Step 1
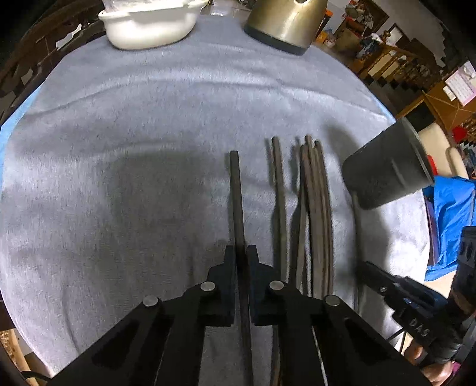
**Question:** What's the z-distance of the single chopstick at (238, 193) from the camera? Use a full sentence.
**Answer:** The depth at the single chopstick at (238, 193) is 14.1 cm.

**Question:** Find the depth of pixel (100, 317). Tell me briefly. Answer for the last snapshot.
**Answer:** The distance from the camera to pixel (100, 317) is 8.5 cm.

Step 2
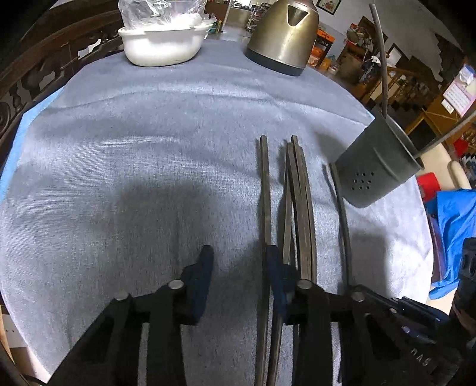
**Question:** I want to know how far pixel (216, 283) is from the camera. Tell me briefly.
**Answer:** Pixel (216, 283) is at a depth of 11.9 cm.

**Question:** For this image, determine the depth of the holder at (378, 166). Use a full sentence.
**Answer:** The estimated depth of the holder at (378, 166) from the camera is 13.9 cm.

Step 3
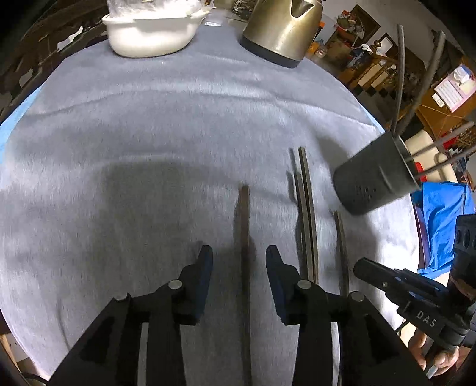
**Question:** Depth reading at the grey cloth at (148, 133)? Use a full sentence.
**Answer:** The grey cloth at (148, 133) has a depth from the camera of 14.6 cm.

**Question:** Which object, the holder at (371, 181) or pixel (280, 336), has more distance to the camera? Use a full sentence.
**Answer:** Between the holder at (371, 181) and pixel (280, 336), the greater distance from the camera belongs to the holder at (371, 181).

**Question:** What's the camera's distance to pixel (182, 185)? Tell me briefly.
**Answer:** The range from the camera to pixel (182, 185) is 14.0 cm.

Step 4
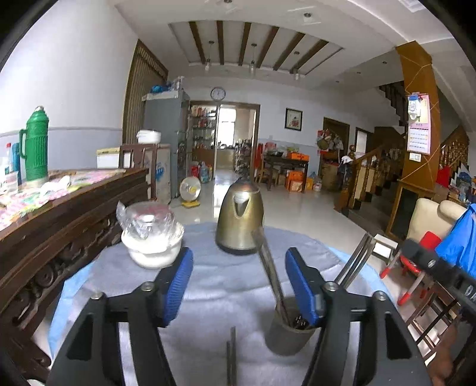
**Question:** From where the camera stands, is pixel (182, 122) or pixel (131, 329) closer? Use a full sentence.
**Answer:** Of pixel (182, 122) and pixel (131, 329), the shallower in depth is pixel (131, 329).

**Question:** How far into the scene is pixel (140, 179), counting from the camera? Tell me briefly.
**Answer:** The depth of pixel (140, 179) is 76.7 cm.

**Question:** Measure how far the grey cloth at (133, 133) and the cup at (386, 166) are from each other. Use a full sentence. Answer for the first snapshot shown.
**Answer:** In the real scene, the grey cloth at (133, 133) and the cup at (386, 166) are separated by 23.5 cm, point to point.

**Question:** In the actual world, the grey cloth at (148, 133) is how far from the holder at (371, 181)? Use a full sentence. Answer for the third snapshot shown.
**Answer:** As the crow flies, the grey cloth at (148, 133) to the holder at (371, 181) is 22.9 cm.

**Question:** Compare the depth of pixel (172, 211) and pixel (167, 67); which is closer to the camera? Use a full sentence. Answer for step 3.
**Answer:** Looking at pixel (172, 211) and pixel (167, 67), the camera sits closer to pixel (172, 211).

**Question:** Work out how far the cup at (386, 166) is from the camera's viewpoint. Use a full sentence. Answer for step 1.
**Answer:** In camera coordinates, the cup at (386, 166) has a depth of 13.0 cm.

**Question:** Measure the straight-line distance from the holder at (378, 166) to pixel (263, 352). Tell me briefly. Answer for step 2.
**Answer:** The holder at (378, 166) and pixel (263, 352) are 19.3 cm apart.

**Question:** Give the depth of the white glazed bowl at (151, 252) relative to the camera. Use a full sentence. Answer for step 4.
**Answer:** The distance between the lens and the white glazed bowl at (151, 252) is 39.1 cm.

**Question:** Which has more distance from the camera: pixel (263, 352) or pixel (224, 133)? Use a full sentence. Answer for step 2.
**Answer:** Between pixel (263, 352) and pixel (224, 133), the one that lies farther from the camera is pixel (224, 133).

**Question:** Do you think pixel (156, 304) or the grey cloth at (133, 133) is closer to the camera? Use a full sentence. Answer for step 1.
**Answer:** Between pixel (156, 304) and the grey cloth at (133, 133), the lens is nearest to pixel (156, 304).

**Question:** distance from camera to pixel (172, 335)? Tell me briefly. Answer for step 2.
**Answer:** Looking through the camera, pixel (172, 335) is about 5.0 cm away.

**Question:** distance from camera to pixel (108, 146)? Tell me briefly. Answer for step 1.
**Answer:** Measured from the camera, pixel (108, 146) is 12.1 cm away.

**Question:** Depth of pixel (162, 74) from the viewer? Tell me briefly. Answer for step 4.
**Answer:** From the lens, pixel (162, 74) is about 277.9 cm away.

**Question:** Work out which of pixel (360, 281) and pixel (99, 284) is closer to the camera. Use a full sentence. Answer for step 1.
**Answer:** Pixel (360, 281) and pixel (99, 284) differ in depth, and the closer of them is pixel (99, 284).

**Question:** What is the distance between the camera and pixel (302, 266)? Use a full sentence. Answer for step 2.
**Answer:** The estimated depth of pixel (302, 266) from the camera is 12.9 cm.

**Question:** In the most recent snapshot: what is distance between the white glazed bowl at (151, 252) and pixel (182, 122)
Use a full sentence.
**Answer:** The straight-line distance between the white glazed bowl at (151, 252) and pixel (182, 122) is 292.4 cm.

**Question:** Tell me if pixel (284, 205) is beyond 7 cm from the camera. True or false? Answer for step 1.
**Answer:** True.

